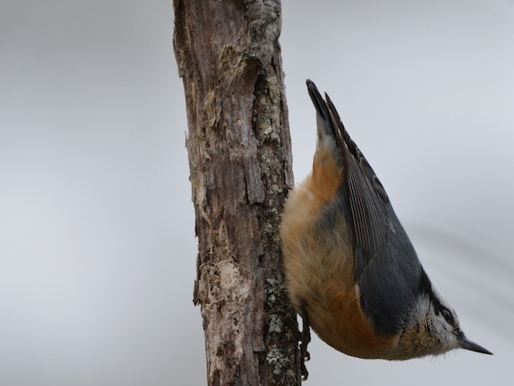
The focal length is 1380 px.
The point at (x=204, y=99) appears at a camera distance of thirty-seven centimetres.
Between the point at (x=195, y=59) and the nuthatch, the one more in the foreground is the point at (x=195, y=59).
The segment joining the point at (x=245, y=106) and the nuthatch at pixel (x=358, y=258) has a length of ten centimetres.
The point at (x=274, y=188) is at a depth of thirty-eight centimetres.
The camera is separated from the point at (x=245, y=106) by thirty-seven centimetres.
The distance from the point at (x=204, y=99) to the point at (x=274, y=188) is three centimetres.
